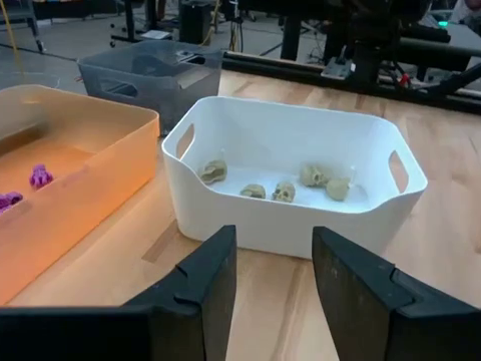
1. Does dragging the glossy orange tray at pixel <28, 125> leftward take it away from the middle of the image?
Yes.
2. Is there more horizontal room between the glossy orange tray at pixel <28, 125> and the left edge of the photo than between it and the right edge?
No.
